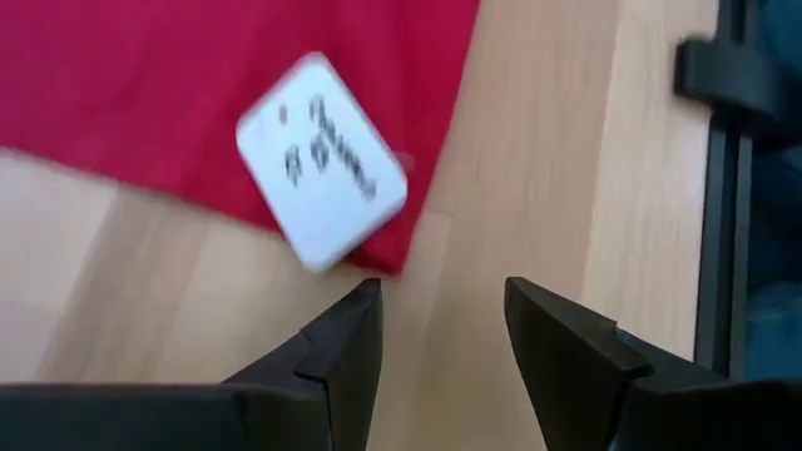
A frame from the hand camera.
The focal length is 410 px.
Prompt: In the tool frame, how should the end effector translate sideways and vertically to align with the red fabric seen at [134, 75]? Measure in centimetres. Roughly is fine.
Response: 9 to the left; 6 up

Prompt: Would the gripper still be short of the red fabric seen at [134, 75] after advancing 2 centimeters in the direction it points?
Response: Yep

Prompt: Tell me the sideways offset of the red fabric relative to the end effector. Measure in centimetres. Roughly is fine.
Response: 9 to the left

